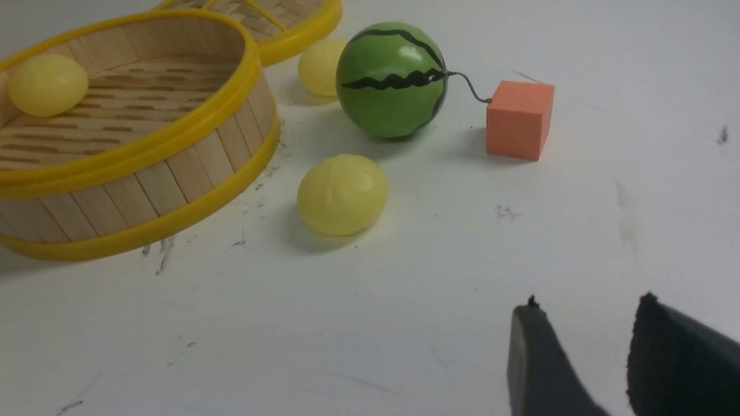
Q1. Distance between the surface at 438,152 and the surface at 302,80 please
Reply in plain English.
A1. Around 138 mm, point to point.

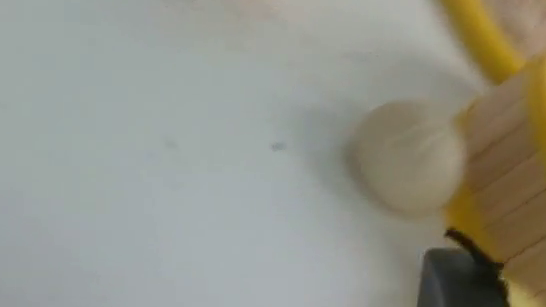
Q2. Distance between the surface at 468,227 and the surface at 4,225 please
Reply in plain English.
A2. Around 244 mm, point to point.

